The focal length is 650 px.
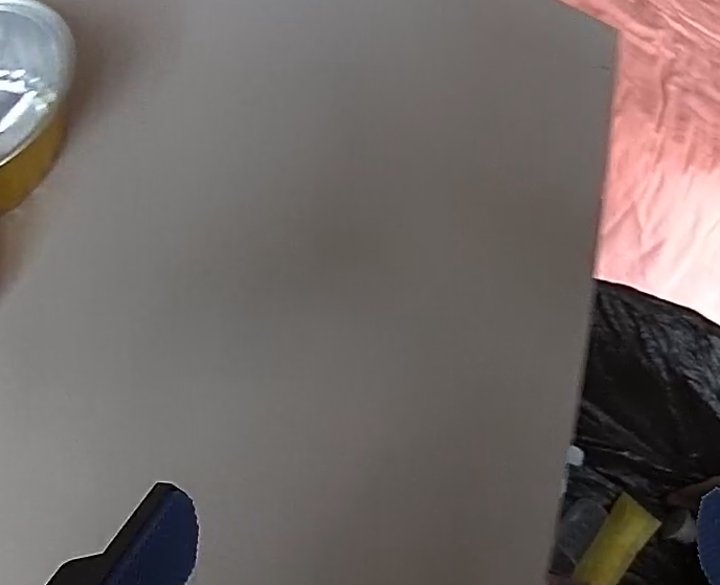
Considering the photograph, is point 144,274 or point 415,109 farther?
point 415,109

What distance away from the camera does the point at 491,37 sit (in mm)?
278

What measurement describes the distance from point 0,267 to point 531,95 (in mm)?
221

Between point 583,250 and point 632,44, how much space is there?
68.8 cm

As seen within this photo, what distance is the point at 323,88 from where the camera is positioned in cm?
24.3

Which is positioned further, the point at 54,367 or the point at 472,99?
the point at 472,99

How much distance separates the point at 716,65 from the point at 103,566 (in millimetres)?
1001

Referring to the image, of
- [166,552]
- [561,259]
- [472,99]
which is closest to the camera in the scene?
[166,552]

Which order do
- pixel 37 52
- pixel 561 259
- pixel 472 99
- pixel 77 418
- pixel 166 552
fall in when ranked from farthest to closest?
pixel 472 99 > pixel 561 259 > pixel 37 52 > pixel 77 418 > pixel 166 552

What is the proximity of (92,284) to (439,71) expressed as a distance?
0.16 metres

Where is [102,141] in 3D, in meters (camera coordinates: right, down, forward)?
(-0.093, -0.054, 0.213)

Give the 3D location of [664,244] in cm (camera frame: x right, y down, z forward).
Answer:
(40.9, -7.0, 80.6)

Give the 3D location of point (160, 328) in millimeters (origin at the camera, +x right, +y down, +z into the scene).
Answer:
(-61, 10, 190)

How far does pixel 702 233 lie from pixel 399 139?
688mm

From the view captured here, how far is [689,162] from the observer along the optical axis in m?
0.73

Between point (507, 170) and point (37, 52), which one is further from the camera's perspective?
point (507, 170)

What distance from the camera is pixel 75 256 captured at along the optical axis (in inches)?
7.62

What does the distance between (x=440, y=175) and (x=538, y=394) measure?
88 millimetres

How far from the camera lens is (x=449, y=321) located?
212mm

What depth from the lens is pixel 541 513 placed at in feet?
0.62

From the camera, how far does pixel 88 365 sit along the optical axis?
0.592 feet

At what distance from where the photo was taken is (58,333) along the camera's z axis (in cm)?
18.2

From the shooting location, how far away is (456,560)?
0.18m
